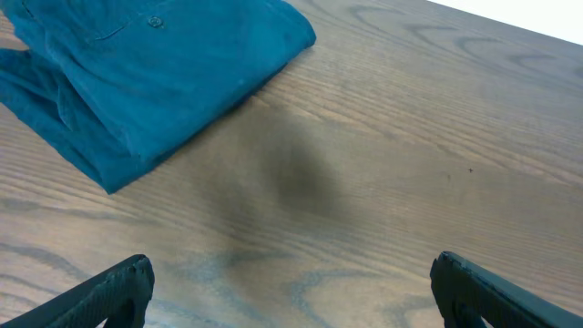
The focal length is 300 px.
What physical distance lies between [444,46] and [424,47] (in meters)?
0.042

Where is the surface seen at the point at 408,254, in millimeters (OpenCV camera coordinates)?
(131, 103, 336)

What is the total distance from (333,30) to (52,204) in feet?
1.461

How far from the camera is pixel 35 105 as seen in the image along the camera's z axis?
0.316 metres

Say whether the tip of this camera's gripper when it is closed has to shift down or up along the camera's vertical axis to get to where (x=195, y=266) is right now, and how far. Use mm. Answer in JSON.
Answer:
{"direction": "down", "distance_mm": 68}

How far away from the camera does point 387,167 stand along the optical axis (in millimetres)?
383

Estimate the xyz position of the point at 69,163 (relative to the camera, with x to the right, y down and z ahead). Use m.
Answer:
(-0.243, -0.001, 0.317)

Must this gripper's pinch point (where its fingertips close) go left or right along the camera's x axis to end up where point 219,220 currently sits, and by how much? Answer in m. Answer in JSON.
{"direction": "left", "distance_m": 0.078}

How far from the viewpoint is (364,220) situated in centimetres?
34.5

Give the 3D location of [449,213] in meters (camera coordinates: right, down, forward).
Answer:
(0.194, 0.062, 0.367)

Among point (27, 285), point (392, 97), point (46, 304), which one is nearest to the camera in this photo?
point (46, 304)

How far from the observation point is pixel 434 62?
488 millimetres

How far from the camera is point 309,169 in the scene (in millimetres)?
363

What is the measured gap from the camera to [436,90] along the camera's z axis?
46.0cm

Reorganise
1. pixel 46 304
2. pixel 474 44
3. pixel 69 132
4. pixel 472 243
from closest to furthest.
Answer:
pixel 46 304
pixel 69 132
pixel 472 243
pixel 474 44

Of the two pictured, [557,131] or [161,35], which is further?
[557,131]

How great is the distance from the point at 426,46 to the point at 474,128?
167 mm

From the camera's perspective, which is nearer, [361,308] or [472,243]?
[361,308]

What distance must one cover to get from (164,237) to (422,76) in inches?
17.01

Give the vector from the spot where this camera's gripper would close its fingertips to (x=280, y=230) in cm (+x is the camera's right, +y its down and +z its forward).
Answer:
(-1.4, 3.9, 22.8)

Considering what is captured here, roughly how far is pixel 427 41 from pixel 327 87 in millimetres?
227

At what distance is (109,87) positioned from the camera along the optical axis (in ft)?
0.922

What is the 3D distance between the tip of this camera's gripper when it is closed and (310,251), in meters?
0.232

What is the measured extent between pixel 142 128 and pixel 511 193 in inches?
18.09

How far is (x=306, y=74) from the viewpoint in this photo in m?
0.430

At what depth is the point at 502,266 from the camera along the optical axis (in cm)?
34.8

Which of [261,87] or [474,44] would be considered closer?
[261,87]
